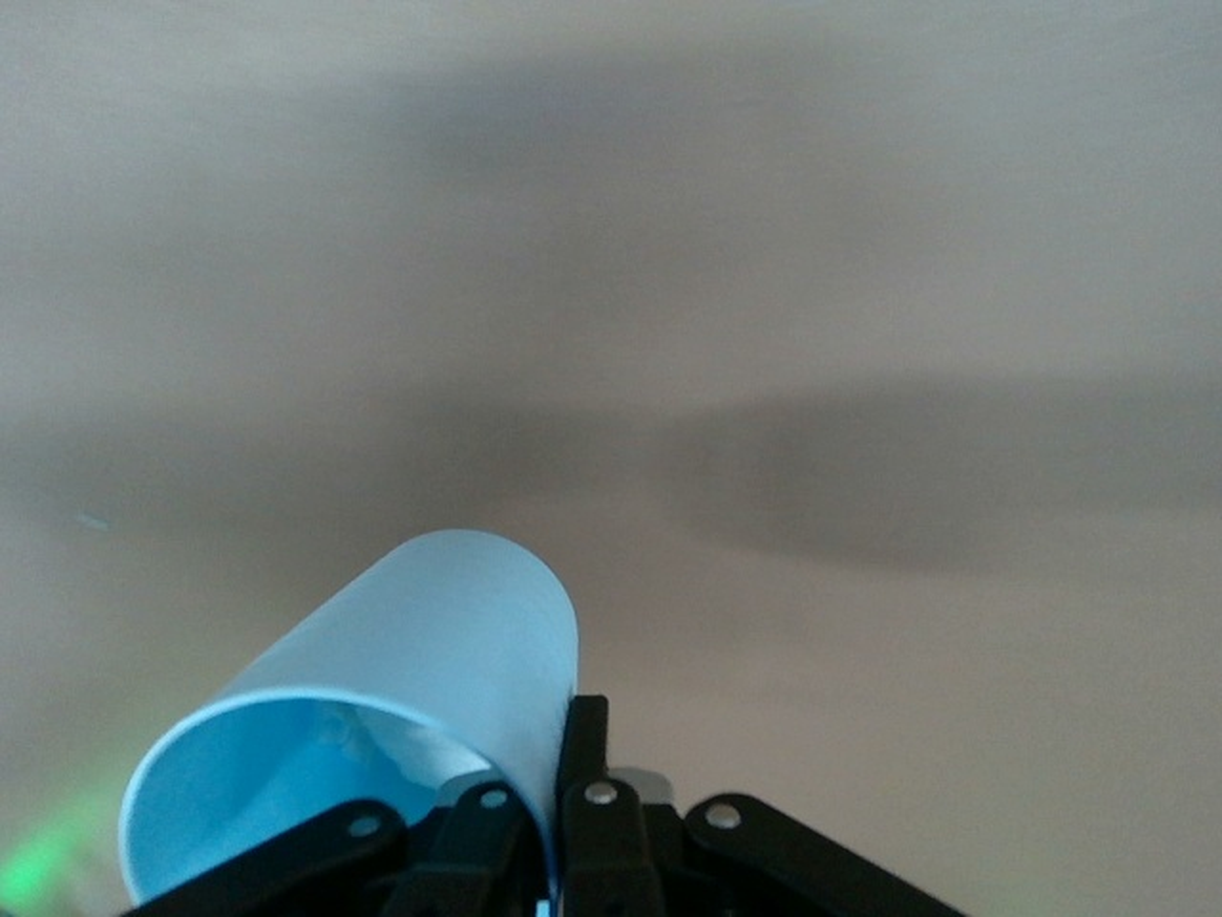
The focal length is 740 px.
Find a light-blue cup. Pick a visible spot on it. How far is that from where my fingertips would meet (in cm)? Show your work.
Where the fingertips would meet: pixel (567, 730), depth ≈ 16.4 cm
Light-blue cup: pixel (430, 677), depth ≈ 12.3 cm
Ahead = object depth − fingertip depth = 12.3 − 16.4 = -4.1 cm
Right of the fingertips ≈ -2.0 cm
Down from the fingertips ≈ -2.4 cm
Distance = √(ahead² + right² + down²) = √((-4.1)² + (-2.0)² + (-2.4)²) = 5.2 cm
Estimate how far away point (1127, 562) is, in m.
0.24
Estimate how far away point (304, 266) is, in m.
0.25
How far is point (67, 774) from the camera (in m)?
0.49
